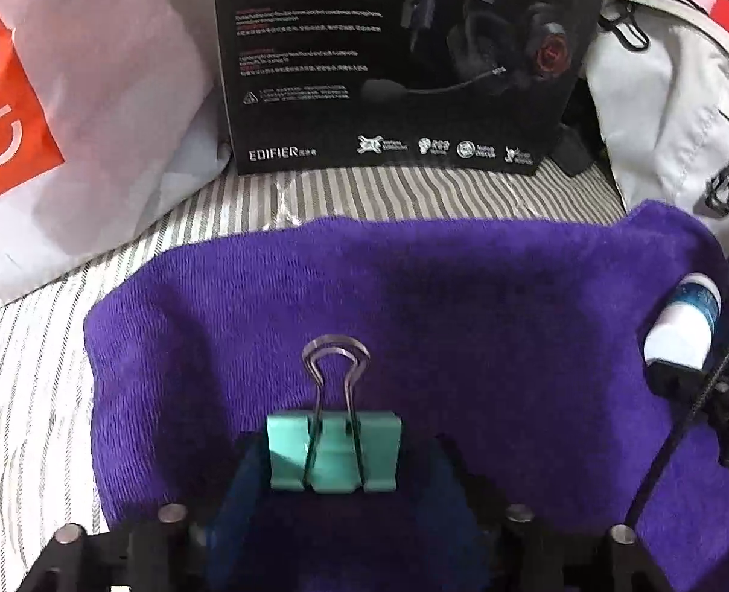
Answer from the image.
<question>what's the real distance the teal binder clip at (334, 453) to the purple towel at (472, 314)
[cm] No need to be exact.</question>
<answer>8</answer>
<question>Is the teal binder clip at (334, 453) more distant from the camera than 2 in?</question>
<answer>yes</answer>
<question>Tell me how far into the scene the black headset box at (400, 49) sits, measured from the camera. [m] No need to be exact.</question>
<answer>0.16</answer>
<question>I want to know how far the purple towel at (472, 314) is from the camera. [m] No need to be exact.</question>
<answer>0.15</answer>
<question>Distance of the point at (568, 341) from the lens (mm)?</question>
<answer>155</answer>
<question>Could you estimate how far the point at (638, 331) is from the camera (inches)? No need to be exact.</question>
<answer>6</answer>
